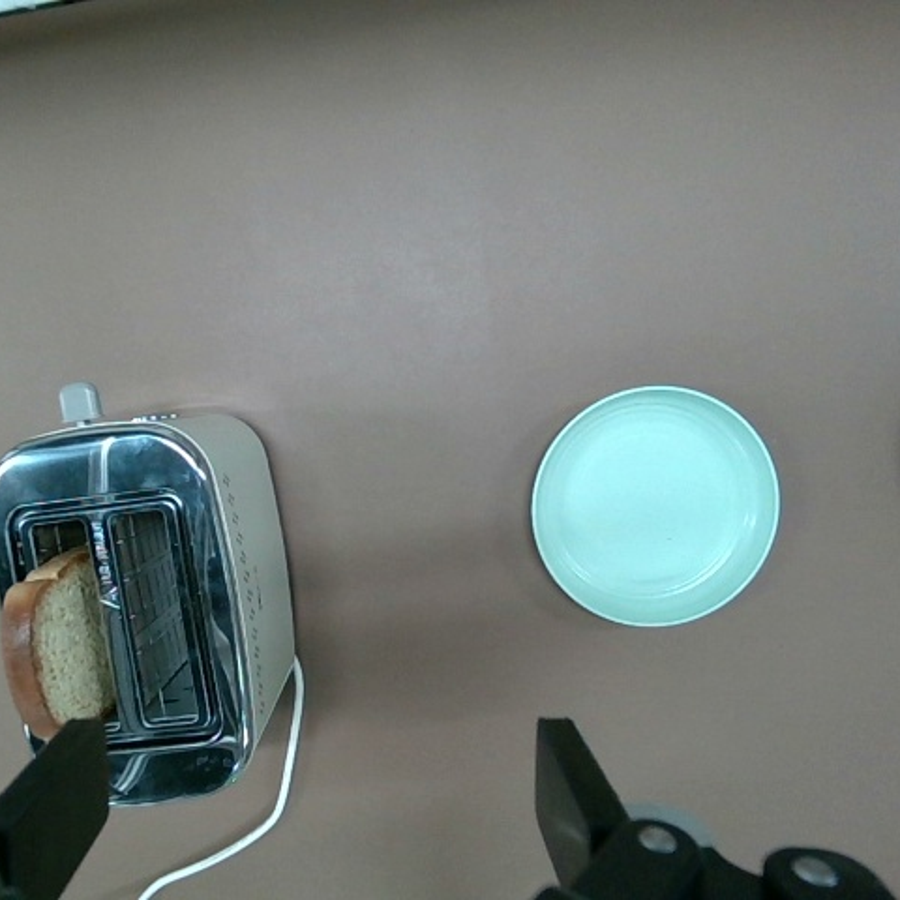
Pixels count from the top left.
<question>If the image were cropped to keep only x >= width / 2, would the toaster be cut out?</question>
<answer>yes</answer>
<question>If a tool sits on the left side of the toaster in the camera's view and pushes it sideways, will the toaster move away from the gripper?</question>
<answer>no</answer>
